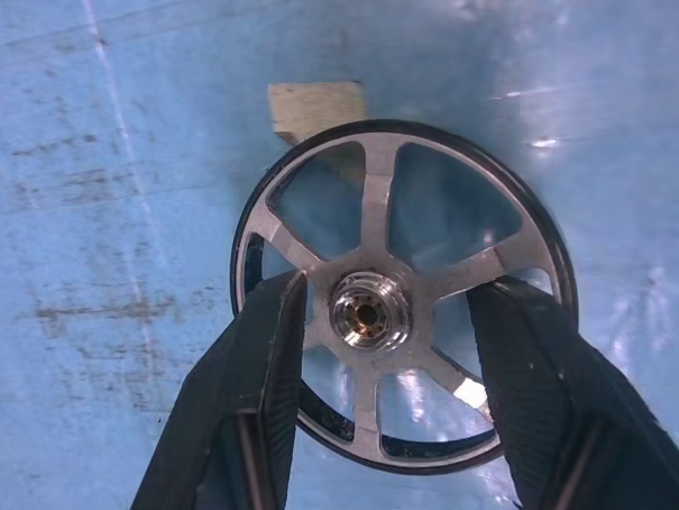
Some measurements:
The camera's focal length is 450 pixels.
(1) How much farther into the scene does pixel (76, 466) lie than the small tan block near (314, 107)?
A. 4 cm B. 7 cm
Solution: B. 7 cm
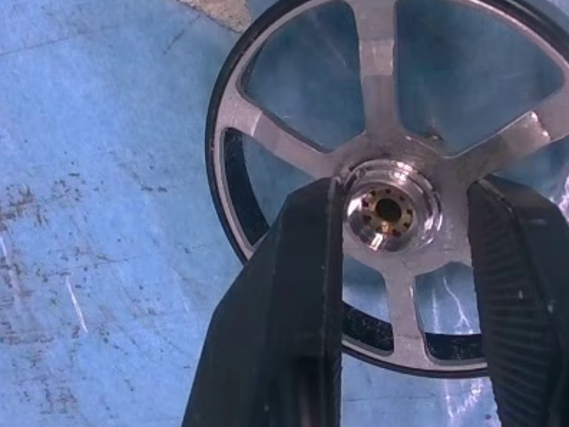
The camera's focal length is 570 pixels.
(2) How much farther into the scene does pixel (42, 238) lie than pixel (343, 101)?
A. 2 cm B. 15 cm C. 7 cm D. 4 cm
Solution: D. 4 cm
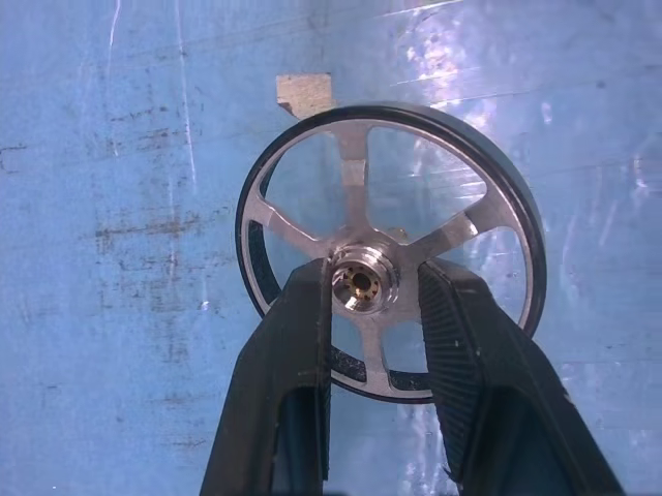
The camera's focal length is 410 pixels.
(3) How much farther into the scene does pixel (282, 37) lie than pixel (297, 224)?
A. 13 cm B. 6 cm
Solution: B. 6 cm
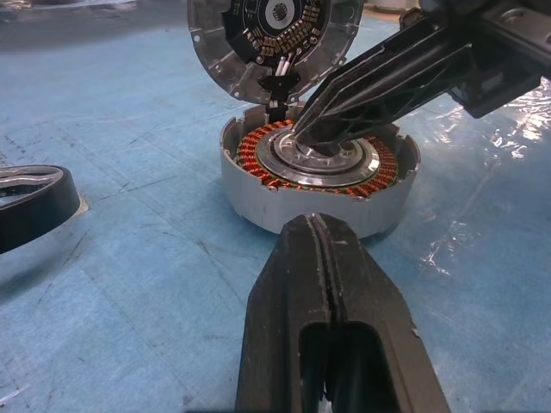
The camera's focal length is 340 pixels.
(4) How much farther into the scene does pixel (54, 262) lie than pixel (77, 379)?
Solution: 4 cm
